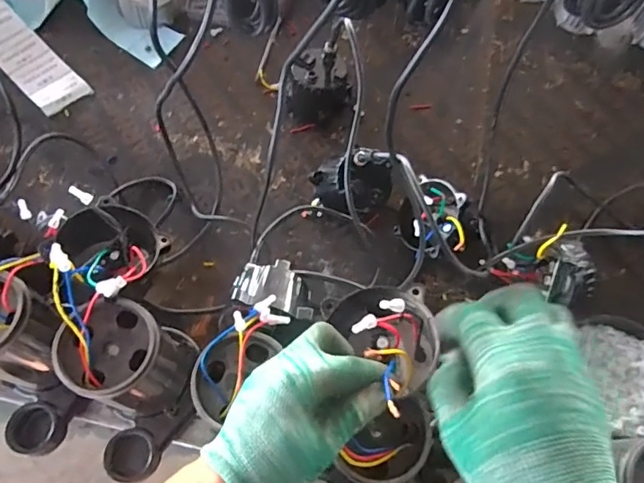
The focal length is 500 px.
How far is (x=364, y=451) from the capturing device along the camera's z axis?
42.0 centimetres

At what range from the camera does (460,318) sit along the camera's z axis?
0.314m

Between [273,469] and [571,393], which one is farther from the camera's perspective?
[273,469]

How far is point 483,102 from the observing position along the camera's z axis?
81.1 centimetres

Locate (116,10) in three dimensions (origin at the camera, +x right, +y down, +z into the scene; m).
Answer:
(-0.334, -0.376, 0.809)

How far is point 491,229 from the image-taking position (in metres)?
0.714

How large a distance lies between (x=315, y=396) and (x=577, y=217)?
56.1 centimetres

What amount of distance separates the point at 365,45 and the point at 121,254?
587 millimetres

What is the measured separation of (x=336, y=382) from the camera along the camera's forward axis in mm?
354

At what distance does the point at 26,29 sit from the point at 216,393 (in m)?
0.717

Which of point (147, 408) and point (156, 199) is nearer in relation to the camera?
point (147, 408)

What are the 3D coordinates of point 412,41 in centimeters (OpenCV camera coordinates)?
(15.3, -33.8, 83.9)

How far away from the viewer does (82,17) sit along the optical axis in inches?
32.33

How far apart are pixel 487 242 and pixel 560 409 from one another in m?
0.452

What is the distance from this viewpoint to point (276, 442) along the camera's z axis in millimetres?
326

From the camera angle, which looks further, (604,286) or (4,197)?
(604,286)

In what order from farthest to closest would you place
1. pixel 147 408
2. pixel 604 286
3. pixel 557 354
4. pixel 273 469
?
pixel 604 286 > pixel 147 408 > pixel 273 469 > pixel 557 354

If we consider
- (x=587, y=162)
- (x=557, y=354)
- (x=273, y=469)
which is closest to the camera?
(x=557, y=354)

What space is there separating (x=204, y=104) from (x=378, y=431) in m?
0.570

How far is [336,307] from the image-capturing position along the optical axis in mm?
419

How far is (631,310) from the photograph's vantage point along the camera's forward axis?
0.689m

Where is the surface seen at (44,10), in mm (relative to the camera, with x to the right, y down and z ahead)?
(-459, -382, 821)

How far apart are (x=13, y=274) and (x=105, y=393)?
0.481 feet
